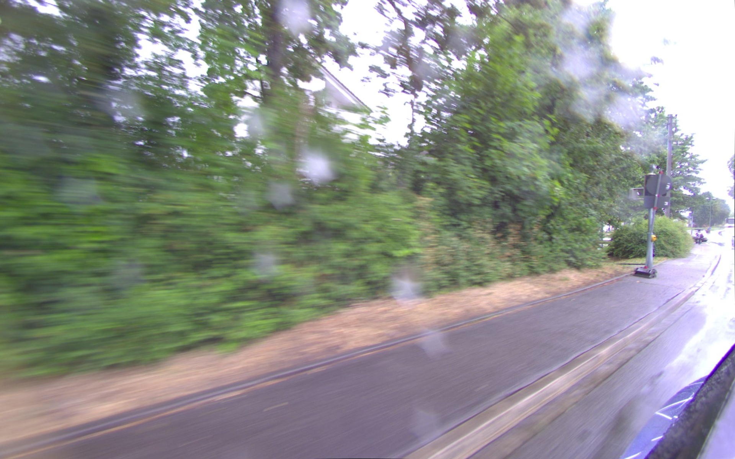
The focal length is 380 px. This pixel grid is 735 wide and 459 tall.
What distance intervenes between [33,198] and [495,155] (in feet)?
23.1

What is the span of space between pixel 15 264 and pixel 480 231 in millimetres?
6324

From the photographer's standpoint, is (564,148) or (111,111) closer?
(111,111)

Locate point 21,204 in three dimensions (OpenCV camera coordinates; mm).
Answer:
(-2638, -154, 2940)

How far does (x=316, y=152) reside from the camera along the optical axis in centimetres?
528

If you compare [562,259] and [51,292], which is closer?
[51,292]

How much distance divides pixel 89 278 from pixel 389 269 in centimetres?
364

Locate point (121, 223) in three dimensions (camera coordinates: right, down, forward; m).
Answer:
(-2.23, -0.02, 3.52)

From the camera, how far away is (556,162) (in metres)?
8.21

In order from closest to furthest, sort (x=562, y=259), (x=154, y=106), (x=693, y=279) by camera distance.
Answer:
(x=154, y=106) < (x=562, y=259) < (x=693, y=279)

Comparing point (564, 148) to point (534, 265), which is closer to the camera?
point (534, 265)

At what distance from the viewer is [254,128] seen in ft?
14.2

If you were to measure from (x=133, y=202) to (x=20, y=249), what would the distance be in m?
0.91

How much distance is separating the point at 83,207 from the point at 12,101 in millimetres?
922

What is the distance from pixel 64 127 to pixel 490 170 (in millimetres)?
7241

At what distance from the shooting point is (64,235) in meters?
3.18

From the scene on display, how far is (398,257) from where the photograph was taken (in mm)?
5597

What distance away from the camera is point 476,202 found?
7707 millimetres

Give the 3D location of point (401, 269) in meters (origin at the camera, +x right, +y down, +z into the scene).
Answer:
(0.58, 0.64, 5.67)

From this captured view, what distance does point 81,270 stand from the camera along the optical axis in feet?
10.6

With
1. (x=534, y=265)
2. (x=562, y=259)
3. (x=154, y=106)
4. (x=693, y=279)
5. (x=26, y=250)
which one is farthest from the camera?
(x=693, y=279)

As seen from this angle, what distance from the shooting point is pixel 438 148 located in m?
7.91

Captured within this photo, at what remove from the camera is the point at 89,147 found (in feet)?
10.9
